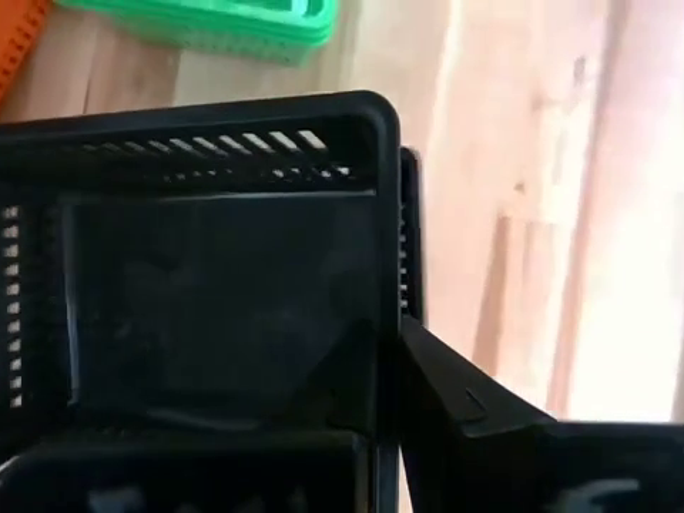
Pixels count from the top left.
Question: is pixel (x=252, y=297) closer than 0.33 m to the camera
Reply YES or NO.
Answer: YES

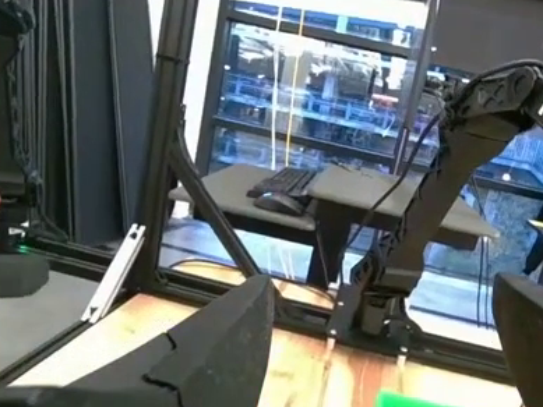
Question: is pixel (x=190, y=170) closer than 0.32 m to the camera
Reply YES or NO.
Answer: NO

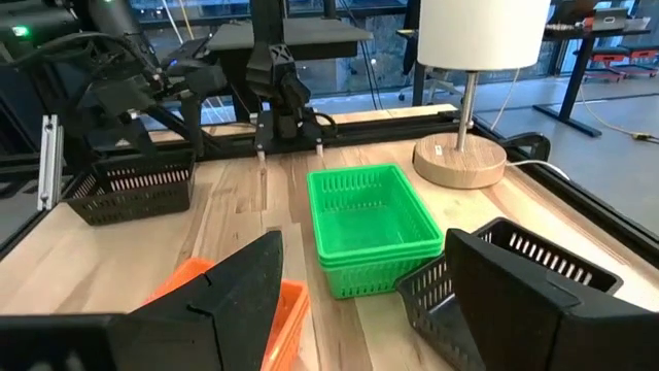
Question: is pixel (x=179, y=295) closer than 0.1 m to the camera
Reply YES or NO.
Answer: YES

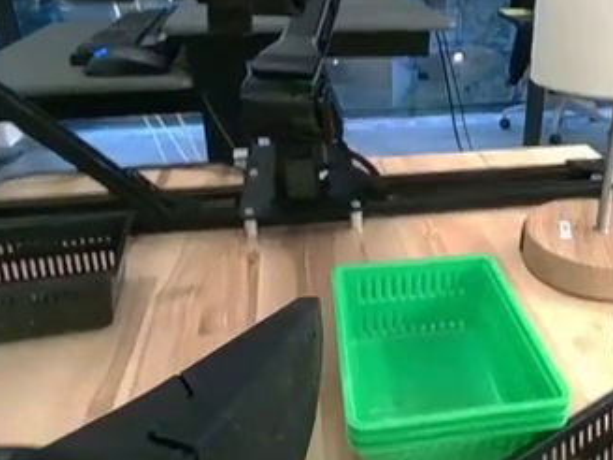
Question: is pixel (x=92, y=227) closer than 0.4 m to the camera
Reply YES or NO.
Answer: NO

